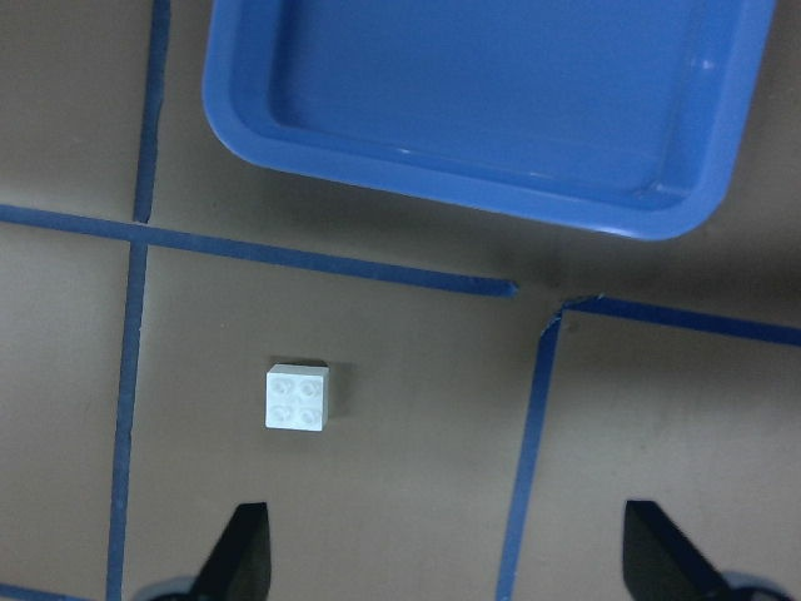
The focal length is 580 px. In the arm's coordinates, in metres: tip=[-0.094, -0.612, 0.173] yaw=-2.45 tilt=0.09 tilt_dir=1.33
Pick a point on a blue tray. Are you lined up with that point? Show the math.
Blue tray: pixel (582, 113)
Where the gripper would land: (446, 354)
Error right in the picture ≈ 0.073 m
Error up in the picture ≈ 0.133 m
Picture right, in the arm's axes = (cos(yaw), sin(yaw)) = (cos(-2.45), sin(-2.45)) = (-0.770, -0.638)
Picture up, in the arm's axes = (-sin(yaw), cos(yaw)) = (0.638, -0.770)
Move = error right × picture right + error up × picture up = 0.073 × (-0.770, -0.638) + 0.133 × (0.638, -0.770) = (0.029, -0.149) m
Goal = tip + move = (-0.094, -0.612) + (0.029, -0.149) = (-0.065, -0.761) m
Distance to move = √(0.029² + (-0.149)²) = 0.152 m
Lined up (within 0.02 m)? 0.152 ≥ 0.02, so no
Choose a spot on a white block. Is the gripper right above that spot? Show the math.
White block: pixel (295, 397)
Where the gripper would land: (446, 354)
Error right in the picture ≈ -0.086 m
Error up in the picture ≈ -0.024 m
Picture right, in the arm's axes = (cos(yaw), sin(yaw)) = (cos(-2.45), sin(-2.45)) = (-0.770, -0.638)
Picture up, in the arm's axes = (-sin(yaw), cos(yaw)) = (0.638, -0.770)
Move = error right × picture right + error up × picture up = -0.086 × (-0.770, -0.638) + (-0.024) × (0.638, -0.770) = (0.051, 0.073) m
Goal = tip + move = (-0.094, -0.612) + (0.051, 0.073) = (-0.043, -0.539) m
Distance to move = √(0.051² + 0.073²) = 0.089 m
Lined up (within 0.02 m)? 0.089 ≥ 0.02, so no
